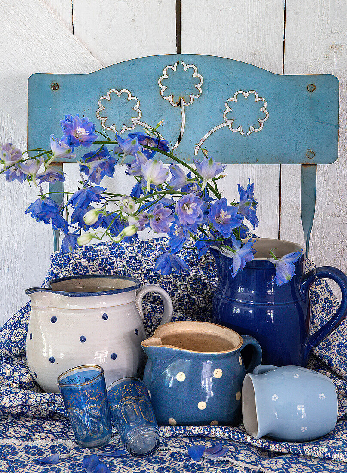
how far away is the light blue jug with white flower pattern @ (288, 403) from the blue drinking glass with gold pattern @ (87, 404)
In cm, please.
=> Estimated: 20.8 cm.
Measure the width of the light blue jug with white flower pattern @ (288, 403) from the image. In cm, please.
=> The light blue jug with white flower pattern @ (288, 403): about 9.9 cm.
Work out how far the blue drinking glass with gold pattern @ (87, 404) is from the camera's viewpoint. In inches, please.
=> Roughly 26.1 in.
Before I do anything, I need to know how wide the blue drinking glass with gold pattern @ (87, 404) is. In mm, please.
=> Looks like 44 mm.
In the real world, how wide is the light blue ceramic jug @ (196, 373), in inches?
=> It measures about 5.2 in.
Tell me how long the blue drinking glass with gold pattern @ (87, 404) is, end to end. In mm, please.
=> That's around 86 mm.
